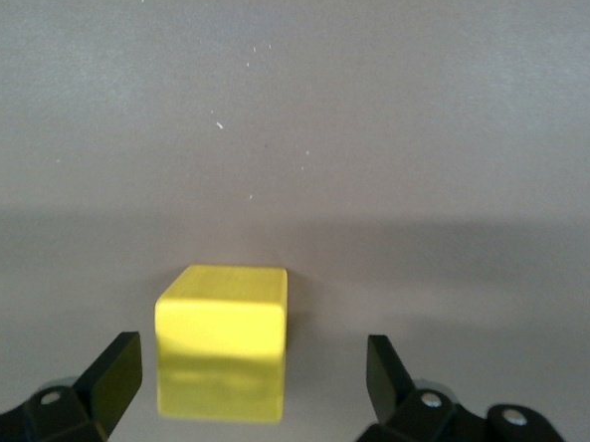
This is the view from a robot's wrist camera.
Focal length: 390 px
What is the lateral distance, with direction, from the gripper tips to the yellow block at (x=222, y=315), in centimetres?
1.2 centimetres to the left.
